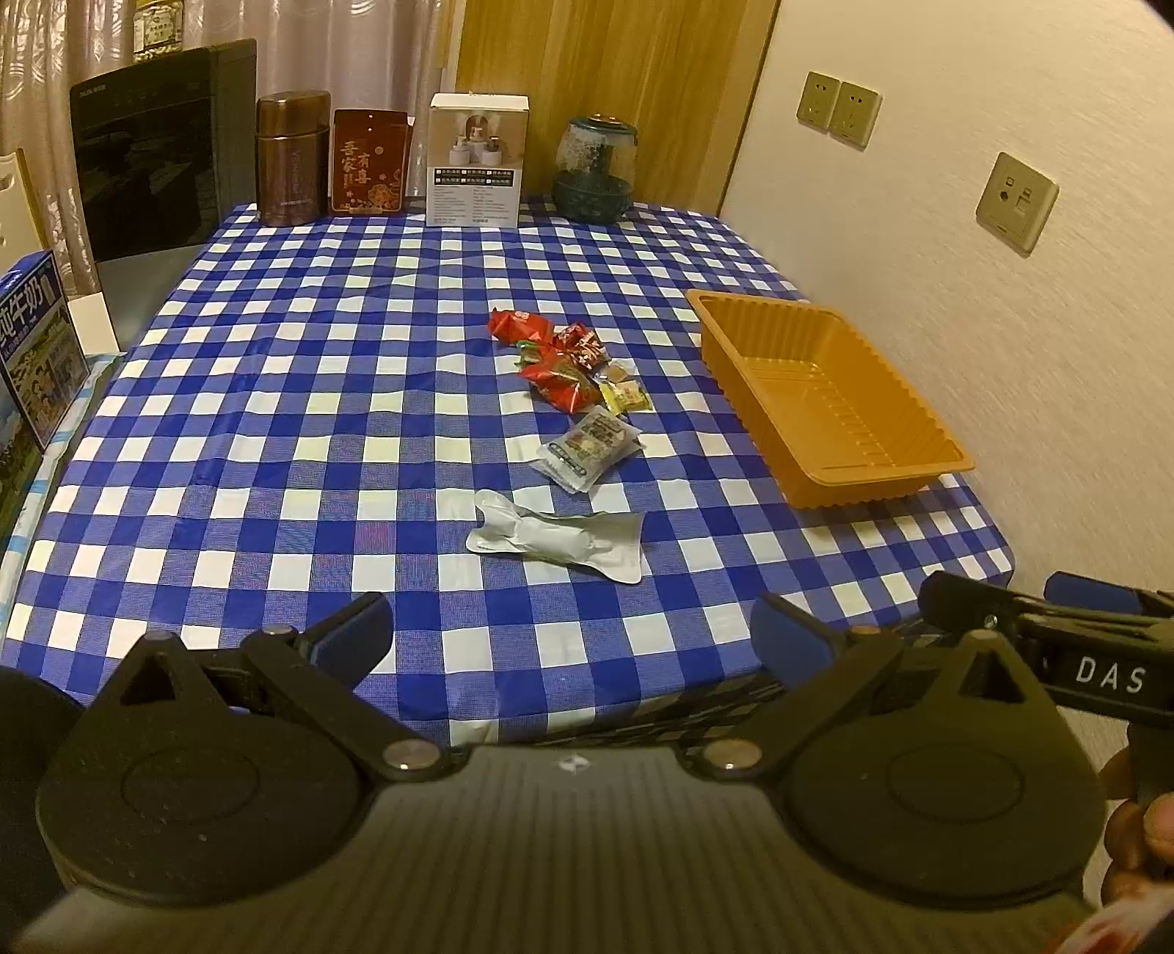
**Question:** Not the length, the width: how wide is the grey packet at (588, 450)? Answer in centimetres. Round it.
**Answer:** about 4 cm

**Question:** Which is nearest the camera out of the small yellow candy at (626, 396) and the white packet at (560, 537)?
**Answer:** the white packet

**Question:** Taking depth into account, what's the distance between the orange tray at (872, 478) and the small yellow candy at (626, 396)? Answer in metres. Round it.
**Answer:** about 0.22 m

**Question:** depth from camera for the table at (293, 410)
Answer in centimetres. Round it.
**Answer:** about 42 cm

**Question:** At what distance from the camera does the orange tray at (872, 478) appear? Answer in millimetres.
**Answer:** about 372 mm

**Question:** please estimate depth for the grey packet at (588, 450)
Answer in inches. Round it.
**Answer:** about 16 in

